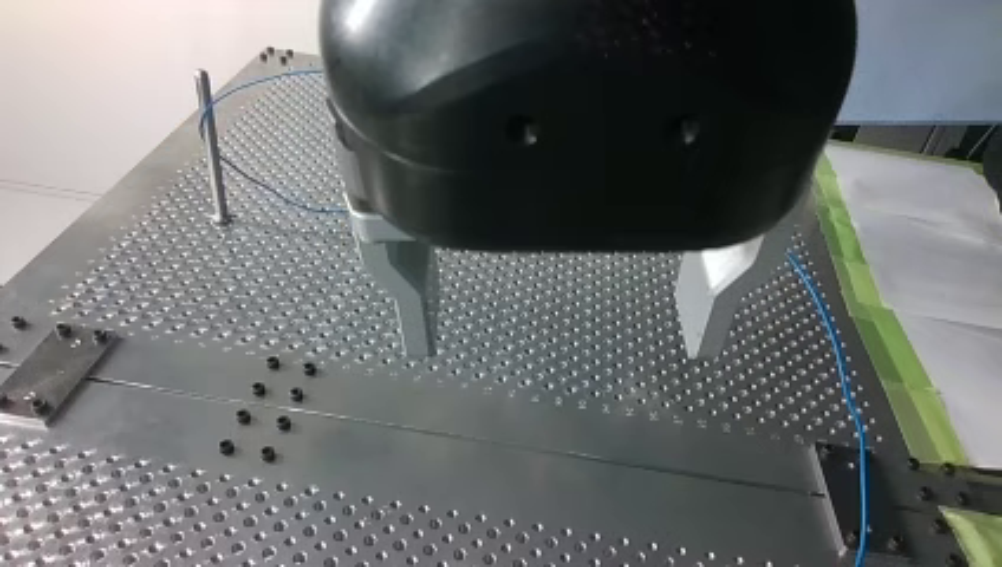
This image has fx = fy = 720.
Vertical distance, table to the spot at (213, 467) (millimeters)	0
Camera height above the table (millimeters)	424
